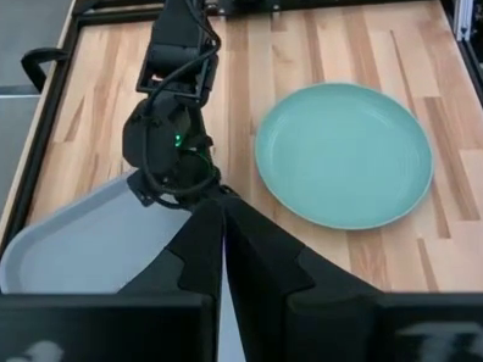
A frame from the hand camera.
[request] Let's figure out how wide the plate near 344,154 is.
[reply] 9.8 inches
[request] From this vantage point, how far off is the plate near 344,154?
[reply] 23.9 inches
